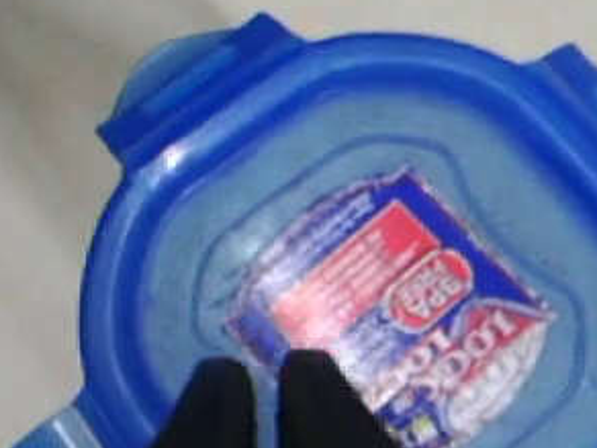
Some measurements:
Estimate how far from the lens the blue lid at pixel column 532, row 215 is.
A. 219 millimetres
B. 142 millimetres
B
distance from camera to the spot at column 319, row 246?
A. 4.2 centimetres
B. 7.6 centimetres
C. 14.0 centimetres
C
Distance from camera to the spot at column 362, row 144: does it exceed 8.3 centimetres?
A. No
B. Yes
B
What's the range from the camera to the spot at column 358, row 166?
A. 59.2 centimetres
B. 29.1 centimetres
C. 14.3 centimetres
C
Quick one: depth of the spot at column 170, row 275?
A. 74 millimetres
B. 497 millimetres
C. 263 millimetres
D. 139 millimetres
D
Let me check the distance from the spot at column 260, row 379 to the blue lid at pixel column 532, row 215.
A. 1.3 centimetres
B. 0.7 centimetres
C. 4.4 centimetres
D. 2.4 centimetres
C
